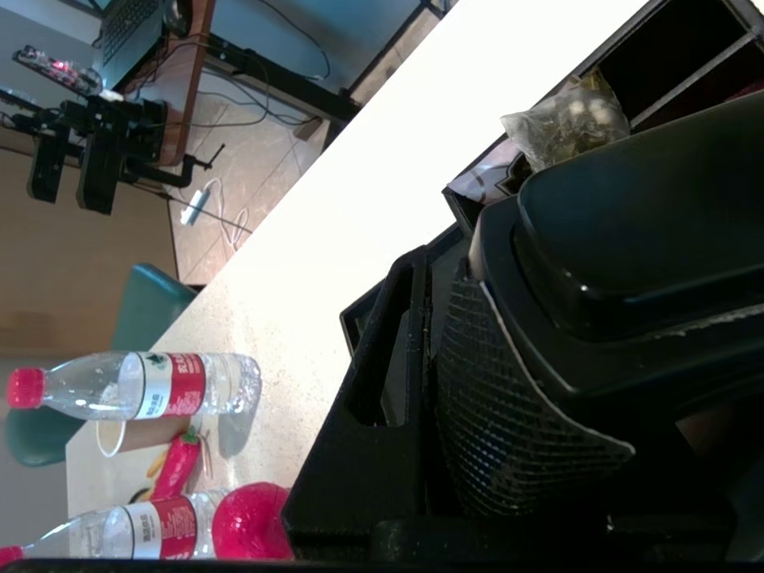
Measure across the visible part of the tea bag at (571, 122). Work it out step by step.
Physical span ≈ 4.9 cm
Opposite edges: (517, 147), (618, 102)
Apparent span = √((618 - 517)² + (147 - 102)²) = 111 px
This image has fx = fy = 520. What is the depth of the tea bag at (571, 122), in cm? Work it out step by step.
Depth = focal length × physical span / apparent span = 520 × 4.9 / 111 = 23.0 cm
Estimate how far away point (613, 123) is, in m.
0.233
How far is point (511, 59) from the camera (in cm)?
40.4
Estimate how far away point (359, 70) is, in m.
1.782
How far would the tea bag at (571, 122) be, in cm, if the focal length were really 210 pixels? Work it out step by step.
Depth = focal length × physical span / apparent span = 210 × 4.9 / 111 = 9.3 cm
